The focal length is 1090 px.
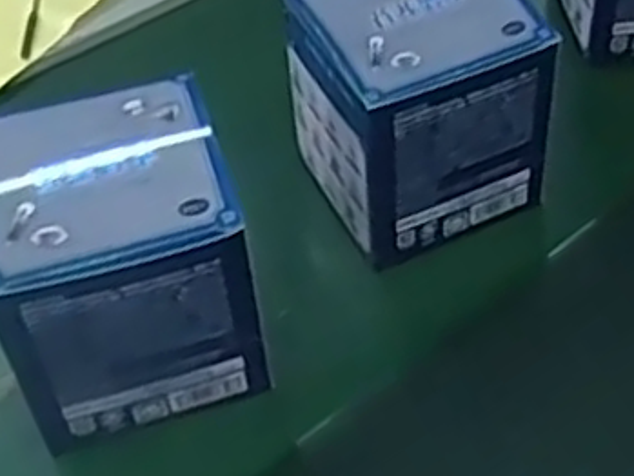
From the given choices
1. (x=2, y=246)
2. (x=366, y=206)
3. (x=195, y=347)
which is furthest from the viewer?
(x=366, y=206)

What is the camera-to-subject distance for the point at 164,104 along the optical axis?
0.38 m

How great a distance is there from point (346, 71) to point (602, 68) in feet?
0.58

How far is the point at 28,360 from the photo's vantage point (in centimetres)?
36.3

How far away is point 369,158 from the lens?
0.41 m

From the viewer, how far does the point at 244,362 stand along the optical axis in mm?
395

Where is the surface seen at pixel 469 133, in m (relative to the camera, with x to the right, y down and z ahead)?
(0.058, -0.040, 0.408)

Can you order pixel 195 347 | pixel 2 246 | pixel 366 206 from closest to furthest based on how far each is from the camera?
1. pixel 2 246
2. pixel 195 347
3. pixel 366 206

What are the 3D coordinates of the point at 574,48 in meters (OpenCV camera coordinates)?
(0.125, -0.092, 0.516)

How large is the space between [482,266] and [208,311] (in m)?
0.14

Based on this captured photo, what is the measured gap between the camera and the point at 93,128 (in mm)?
375

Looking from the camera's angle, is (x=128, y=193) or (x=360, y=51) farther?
(x=360, y=51)

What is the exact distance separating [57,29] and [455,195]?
230 millimetres

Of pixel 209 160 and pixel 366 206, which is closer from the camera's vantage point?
pixel 209 160

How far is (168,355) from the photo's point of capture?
0.38m

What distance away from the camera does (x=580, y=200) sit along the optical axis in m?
0.48

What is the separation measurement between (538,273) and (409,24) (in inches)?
4.94

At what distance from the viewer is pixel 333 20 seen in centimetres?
40.6

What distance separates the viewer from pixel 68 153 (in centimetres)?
36.6

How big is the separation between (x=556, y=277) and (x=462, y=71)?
0.368ft

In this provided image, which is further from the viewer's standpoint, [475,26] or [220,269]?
[475,26]

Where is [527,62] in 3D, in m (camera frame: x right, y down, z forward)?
(0.078, -0.065, 0.398)

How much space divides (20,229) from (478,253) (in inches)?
7.83
